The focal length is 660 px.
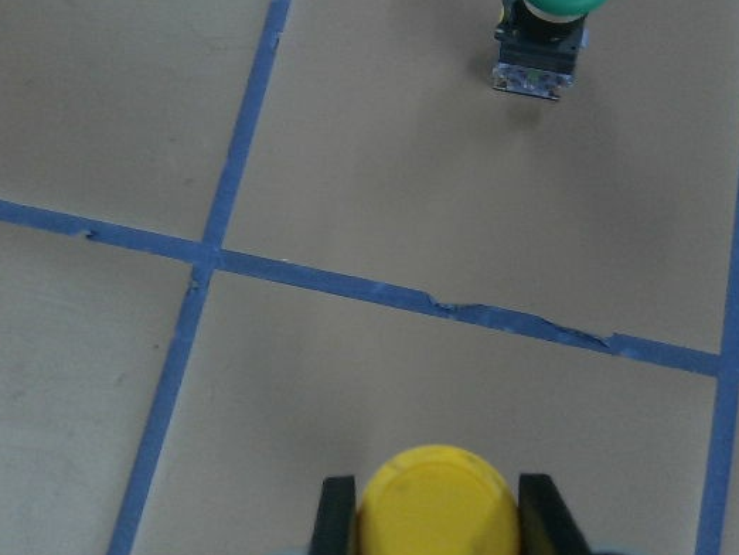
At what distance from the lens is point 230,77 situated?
32.7 centimetres

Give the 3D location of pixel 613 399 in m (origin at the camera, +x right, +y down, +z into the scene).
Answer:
(0.105, 0.053, 0.281)

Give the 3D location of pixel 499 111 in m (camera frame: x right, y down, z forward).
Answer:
(0.062, -0.079, 0.312)

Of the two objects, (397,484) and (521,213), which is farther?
(521,213)

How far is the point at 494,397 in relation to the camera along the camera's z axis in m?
0.285

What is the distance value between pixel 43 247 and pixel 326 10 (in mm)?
179

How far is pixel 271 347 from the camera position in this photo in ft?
0.973

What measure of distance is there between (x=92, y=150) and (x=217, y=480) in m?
0.169

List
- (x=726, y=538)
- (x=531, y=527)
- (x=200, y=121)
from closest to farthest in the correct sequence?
(x=531, y=527) < (x=726, y=538) < (x=200, y=121)

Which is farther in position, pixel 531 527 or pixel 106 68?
pixel 106 68

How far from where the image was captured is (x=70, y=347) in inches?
11.95

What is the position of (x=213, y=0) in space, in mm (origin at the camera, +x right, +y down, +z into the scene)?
(-79, -140, 336)

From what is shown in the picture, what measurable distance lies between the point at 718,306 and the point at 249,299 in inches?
8.22

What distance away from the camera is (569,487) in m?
0.274

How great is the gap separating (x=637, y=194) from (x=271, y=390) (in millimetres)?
188

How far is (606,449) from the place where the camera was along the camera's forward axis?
277mm

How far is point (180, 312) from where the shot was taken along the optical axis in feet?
0.995

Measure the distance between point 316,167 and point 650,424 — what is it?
188 millimetres

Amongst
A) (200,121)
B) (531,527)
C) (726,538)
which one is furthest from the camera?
(200,121)

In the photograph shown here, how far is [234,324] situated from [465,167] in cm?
12.9

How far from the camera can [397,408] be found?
0.941 ft

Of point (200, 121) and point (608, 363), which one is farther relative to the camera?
point (200, 121)

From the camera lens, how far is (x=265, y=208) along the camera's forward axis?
311mm
